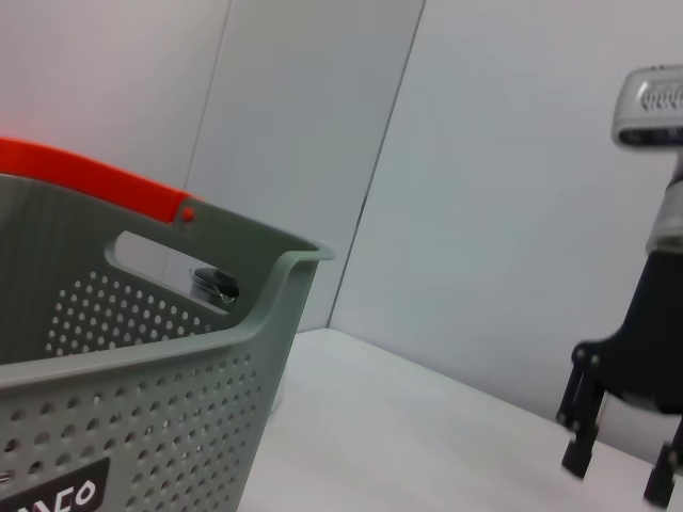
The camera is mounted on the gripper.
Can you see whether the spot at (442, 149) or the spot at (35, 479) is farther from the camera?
the spot at (442, 149)
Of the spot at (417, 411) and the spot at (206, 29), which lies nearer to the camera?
the spot at (206, 29)
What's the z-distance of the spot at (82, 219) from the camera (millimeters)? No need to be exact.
451mm
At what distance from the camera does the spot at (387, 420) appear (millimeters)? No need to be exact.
678mm
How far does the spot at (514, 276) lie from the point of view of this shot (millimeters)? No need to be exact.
868mm
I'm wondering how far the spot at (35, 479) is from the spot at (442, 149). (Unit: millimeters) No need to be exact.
770mm
